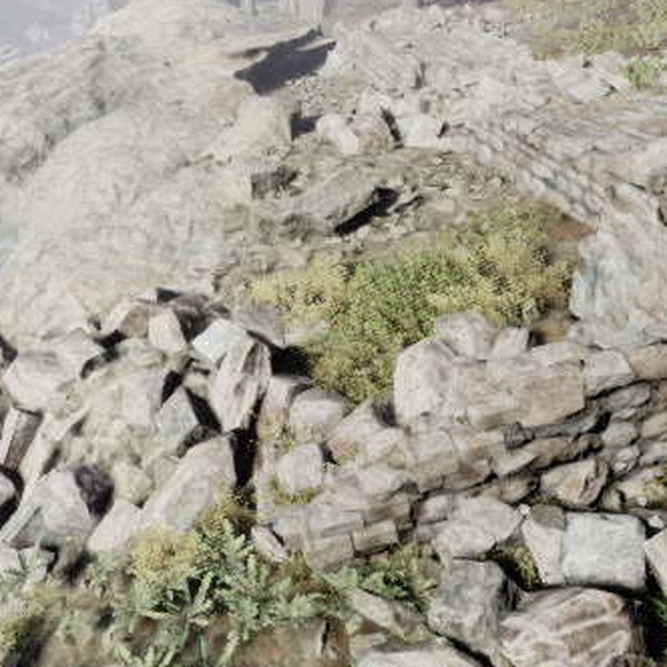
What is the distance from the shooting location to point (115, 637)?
3.49 metres

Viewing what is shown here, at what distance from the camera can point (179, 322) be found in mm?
5374

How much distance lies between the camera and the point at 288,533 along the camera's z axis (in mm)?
3267

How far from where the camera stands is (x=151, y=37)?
15.9 metres

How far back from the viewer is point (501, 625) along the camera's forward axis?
9.39ft

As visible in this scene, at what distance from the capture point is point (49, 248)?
22.9ft

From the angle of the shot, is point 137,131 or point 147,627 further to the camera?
point 137,131

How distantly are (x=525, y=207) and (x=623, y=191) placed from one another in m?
1.92

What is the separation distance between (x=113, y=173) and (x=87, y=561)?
6.53m

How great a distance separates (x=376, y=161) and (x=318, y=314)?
10.7ft

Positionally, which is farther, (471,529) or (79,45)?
(79,45)

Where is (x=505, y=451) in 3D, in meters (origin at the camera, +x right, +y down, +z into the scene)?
(0.72, 0.51, 3.08)

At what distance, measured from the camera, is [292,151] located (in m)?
8.72

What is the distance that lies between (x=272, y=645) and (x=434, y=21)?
12.2 meters

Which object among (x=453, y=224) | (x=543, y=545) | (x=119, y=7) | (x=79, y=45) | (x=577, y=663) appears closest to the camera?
(x=577, y=663)

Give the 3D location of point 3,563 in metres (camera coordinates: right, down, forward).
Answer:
(-2.25, 1.56, 4.12)

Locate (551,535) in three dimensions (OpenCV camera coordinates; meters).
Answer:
(0.90, 0.86, 3.07)

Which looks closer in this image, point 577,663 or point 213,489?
point 577,663

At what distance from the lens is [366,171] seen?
753cm

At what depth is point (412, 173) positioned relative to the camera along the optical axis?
23.6ft

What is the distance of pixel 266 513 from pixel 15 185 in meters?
10.9

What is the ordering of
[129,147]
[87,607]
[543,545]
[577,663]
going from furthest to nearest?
[129,147] > [87,607] > [543,545] > [577,663]

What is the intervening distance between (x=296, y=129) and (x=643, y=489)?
7246 mm
